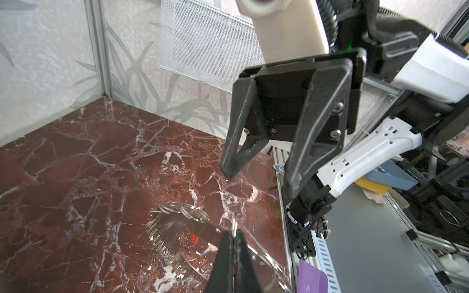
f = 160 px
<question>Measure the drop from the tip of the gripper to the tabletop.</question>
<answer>28.9 cm</answer>
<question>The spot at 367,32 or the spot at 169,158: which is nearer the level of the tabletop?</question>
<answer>The spot at 169,158</answer>
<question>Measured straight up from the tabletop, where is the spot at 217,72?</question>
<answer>20.9 cm</answer>
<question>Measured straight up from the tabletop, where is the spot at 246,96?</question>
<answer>33.7 cm</answer>
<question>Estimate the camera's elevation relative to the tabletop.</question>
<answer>38.3 cm</answer>
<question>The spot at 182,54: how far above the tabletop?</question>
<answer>22.4 cm</answer>
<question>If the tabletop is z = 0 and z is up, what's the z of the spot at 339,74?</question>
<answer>37.5 cm</answer>
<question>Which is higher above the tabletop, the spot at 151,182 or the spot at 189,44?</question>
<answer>The spot at 189,44</answer>
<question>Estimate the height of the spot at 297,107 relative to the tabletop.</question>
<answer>34.0 cm</answer>
